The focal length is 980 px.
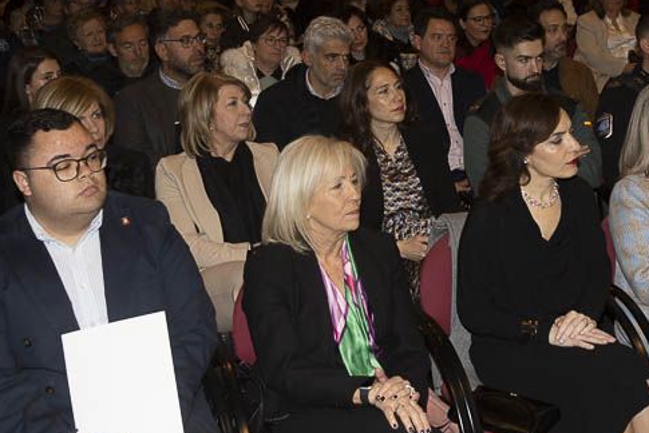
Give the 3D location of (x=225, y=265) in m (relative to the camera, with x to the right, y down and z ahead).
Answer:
(-0.32, 0.16, 3.39)

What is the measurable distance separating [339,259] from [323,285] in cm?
10

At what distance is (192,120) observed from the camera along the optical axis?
11.6 feet

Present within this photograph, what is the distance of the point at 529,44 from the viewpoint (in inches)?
162

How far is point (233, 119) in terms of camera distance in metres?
3.48

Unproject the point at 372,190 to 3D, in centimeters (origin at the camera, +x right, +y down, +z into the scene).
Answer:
(17, -9, 345)

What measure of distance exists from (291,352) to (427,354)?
0.41 meters

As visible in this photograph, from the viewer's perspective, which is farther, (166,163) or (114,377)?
(166,163)

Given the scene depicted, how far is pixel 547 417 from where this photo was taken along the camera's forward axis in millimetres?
2548

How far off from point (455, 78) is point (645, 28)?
37.3 inches

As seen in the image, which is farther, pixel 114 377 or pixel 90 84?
pixel 90 84

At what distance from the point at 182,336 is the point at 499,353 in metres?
0.91

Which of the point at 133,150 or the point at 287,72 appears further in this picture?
the point at 287,72

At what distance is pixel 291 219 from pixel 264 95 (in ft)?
6.14

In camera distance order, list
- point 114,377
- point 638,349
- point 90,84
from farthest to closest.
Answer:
point 90,84, point 638,349, point 114,377

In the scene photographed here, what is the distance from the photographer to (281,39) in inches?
210

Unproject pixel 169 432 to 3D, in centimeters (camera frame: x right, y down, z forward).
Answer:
(-35, 50, 243)

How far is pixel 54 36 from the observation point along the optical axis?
633cm

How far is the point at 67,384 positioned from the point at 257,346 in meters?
0.47

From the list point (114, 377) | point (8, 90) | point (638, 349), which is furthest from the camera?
point (8, 90)

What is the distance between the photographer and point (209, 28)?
5.81 m

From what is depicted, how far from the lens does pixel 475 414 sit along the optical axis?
2.62 m

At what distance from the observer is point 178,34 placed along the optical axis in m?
4.50
